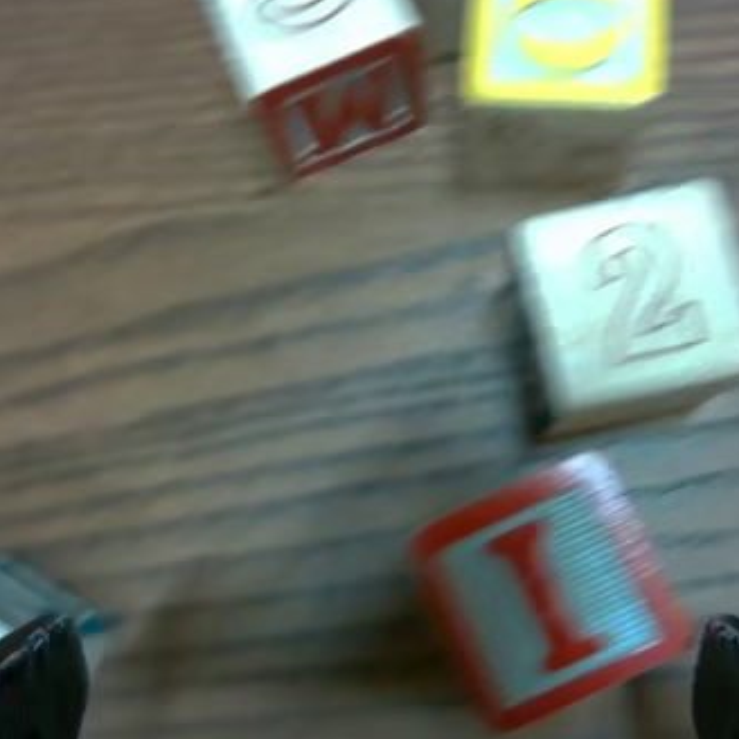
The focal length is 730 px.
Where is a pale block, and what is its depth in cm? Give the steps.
Location: (564, 55)
Endpoints: (460, 85), (665, 85)
Size in pixels = 665 - 460 = 205 px
Physical size ~ 3.2 cm
Distance = focal length * physical size / size in pixels = 730 * 3.2 / 205 = 11.4 cm
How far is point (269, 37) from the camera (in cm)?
12.2
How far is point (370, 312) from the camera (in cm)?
14.3
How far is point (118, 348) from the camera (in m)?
0.15
